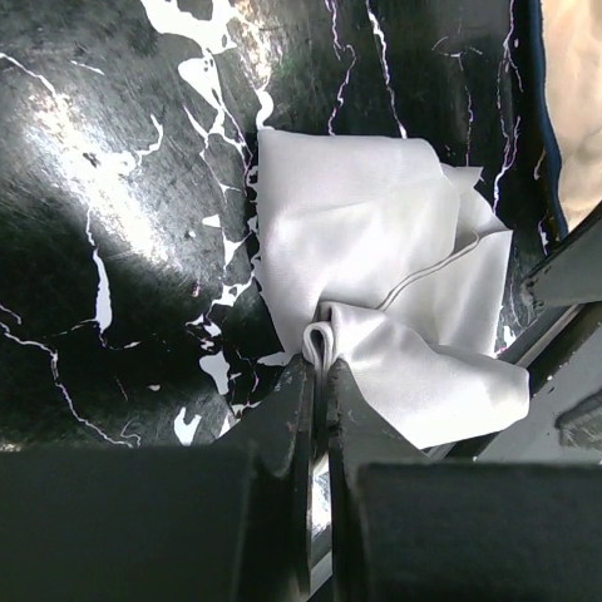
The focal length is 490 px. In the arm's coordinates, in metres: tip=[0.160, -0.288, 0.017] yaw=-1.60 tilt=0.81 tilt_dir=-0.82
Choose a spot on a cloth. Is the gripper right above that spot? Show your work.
Cloth: pixel (383, 269)
Spot straight below the gripper: (307, 358)
Offset right in the picture ≈ 0.025 m
Offset up in the picture ≈ 0.027 m
Picture right, in the arm's axes = (cos(yaw), sin(yaw)) = (cos(-1.60), sin(-1.60)) = (-0.029, -1.000)
Picture up, in the arm's axes = (-sin(yaw), cos(yaw)) = (1.000, -0.029)
Move = offset right · picture right + offset up · picture up = 0.025 · (-0.029, -1.000) + 0.027 · (1.000, -0.029) = (0.026, -0.026) m
New position = tip + move = (0.160, -0.288) + (0.026, -0.026) = (0.186, -0.314) m
Length of the move = √(0.026² + (-0.026)²) = 0.037 m
Lined up (within 0.02 m)? 0.037 ≥ 0.02, so no
